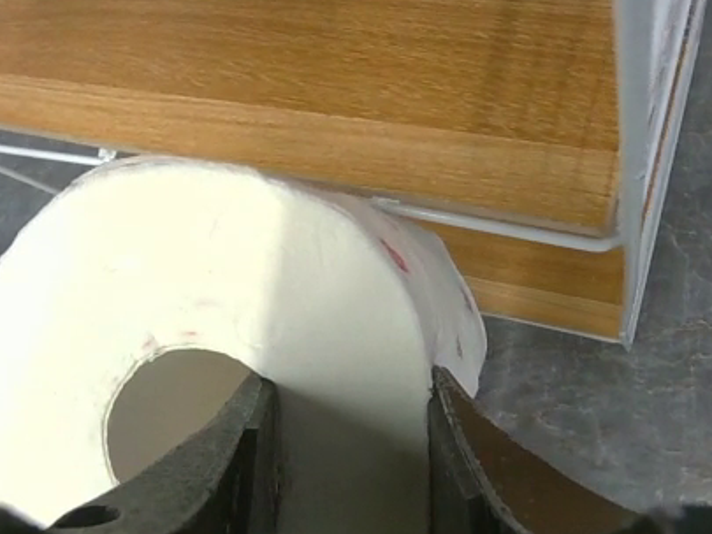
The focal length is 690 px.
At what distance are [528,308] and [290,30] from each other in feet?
0.83

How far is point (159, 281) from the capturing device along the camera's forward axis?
0.428 feet

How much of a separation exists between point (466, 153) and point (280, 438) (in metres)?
0.12

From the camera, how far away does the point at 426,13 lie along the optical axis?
0.714 ft

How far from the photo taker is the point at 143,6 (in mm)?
268

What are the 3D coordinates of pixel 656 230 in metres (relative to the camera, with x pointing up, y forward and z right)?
(0.022, 0.413, 0.182)

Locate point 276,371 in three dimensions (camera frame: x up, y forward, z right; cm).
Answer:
(-1.9, 12.7, -1.5)

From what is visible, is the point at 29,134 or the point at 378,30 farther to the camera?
the point at 29,134

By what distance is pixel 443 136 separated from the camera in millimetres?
207

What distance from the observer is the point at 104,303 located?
5.23 inches

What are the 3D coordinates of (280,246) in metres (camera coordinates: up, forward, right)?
(0.004, 0.126, -0.014)

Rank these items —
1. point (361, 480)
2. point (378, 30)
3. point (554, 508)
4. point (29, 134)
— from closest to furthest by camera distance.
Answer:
point (554, 508) < point (361, 480) < point (378, 30) < point (29, 134)

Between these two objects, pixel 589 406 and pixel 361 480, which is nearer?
pixel 361 480

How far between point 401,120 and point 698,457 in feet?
0.96

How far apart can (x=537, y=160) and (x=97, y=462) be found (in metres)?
0.14

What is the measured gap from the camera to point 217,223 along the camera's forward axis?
12.8 centimetres

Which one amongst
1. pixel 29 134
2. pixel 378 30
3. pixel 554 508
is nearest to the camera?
pixel 554 508

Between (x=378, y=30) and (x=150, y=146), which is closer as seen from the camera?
(x=378, y=30)

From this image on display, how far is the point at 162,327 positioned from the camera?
0.430 feet

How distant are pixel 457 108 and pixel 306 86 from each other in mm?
54

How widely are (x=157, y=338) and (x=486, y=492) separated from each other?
76mm

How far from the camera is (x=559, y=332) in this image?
0.43 metres

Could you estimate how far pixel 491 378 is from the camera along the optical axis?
0.44 metres
